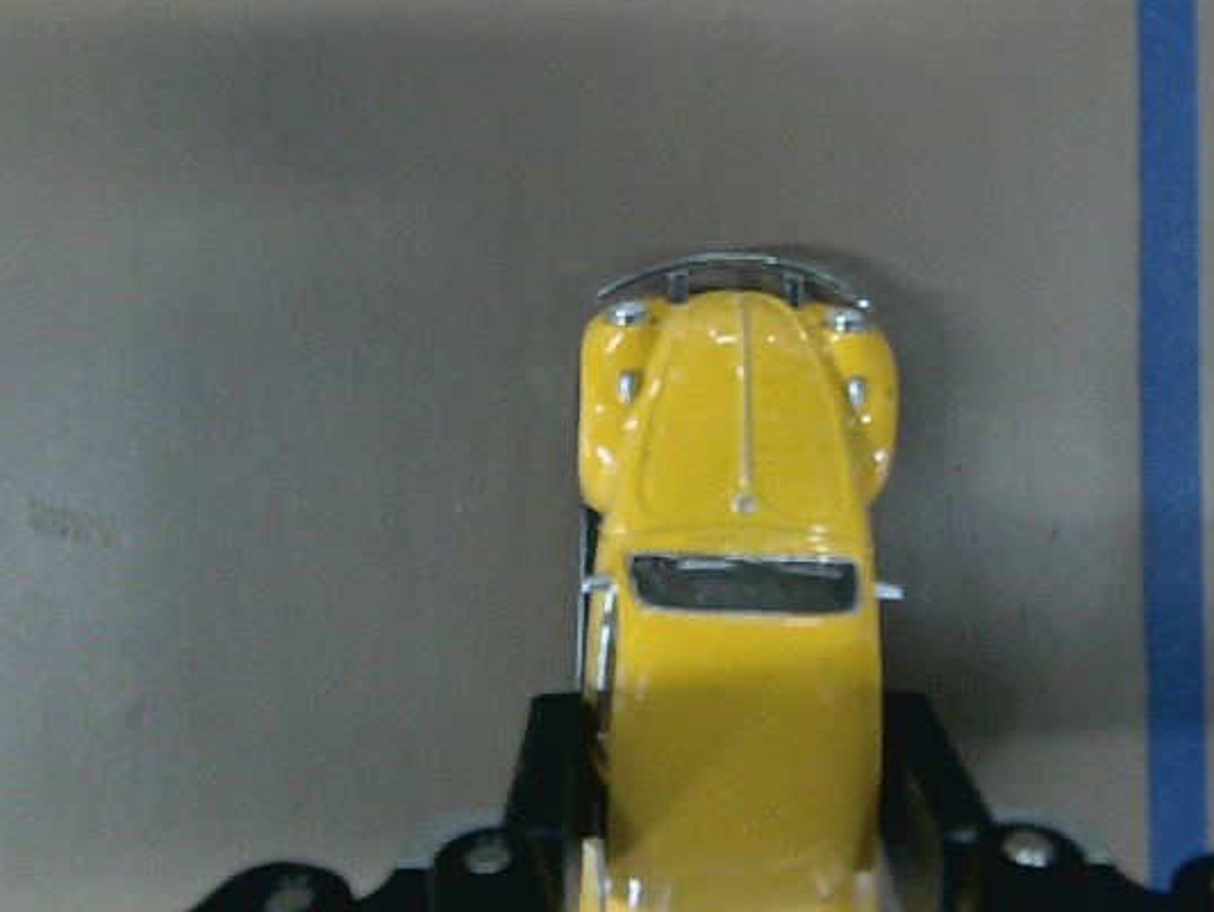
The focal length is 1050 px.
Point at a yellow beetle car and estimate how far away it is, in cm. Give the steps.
Pixel: (735, 428)
Endpoints: (583, 580), (881, 584)
Size in pixels = √((881 − 583)² + (584 − 580)²) = 298 px
Real size ≈ 4.0 cm
Depth = focal length × real size ÷ size in pixels = 1050 × 4.0 ÷ 298 = 14.1 cm
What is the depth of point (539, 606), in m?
0.183
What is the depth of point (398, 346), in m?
0.183
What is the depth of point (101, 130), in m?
0.182
